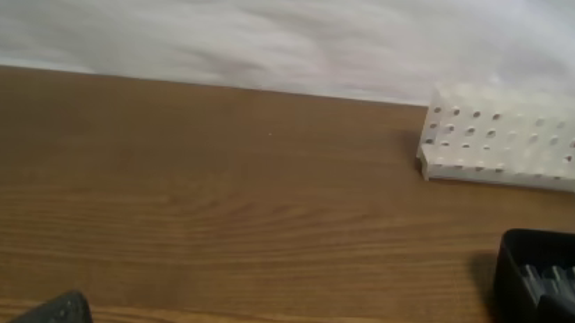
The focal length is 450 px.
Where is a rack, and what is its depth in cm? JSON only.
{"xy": [514, 138], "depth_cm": 46.1}
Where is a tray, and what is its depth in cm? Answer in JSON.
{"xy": [570, 268], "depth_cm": 35.7}
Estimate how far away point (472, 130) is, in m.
0.455
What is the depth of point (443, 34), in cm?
59.5
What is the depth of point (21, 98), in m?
0.526
